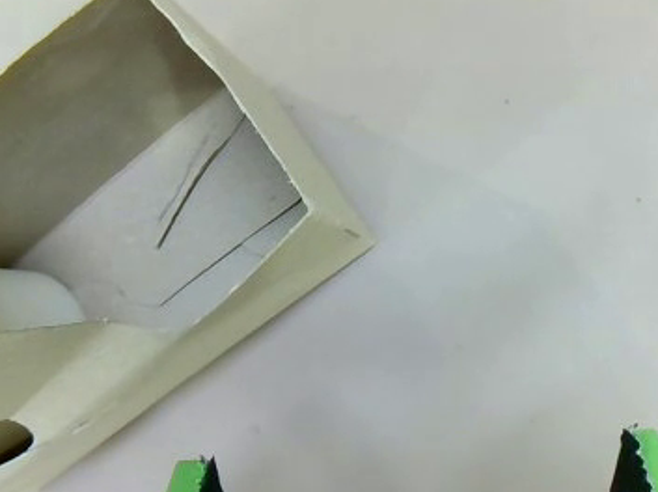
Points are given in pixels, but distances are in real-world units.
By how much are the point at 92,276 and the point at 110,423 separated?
67 mm

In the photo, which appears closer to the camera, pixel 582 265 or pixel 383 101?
pixel 582 265

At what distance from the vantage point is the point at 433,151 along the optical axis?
24.4 centimetres

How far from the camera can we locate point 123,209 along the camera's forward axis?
269mm

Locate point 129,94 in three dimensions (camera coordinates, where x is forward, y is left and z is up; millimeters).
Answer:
(224, 69, 53)

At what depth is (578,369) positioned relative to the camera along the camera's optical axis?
8.78 inches

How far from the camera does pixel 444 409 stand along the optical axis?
0.760 feet

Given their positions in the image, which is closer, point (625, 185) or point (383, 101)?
point (625, 185)

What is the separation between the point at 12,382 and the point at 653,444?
14.9 centimetres

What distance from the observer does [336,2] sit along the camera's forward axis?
261 millimetres

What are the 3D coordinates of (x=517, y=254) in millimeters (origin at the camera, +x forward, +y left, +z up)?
(233, -66, -3)

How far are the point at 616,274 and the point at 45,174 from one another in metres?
0.209

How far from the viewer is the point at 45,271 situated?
0.898 ft

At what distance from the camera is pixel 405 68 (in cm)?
25.1

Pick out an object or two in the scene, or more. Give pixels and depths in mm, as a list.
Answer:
- carrier (140, 250): 265 mm

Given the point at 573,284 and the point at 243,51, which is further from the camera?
the point at 243,51

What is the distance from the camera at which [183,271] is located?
0.260 metres

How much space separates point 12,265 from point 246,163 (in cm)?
11.5
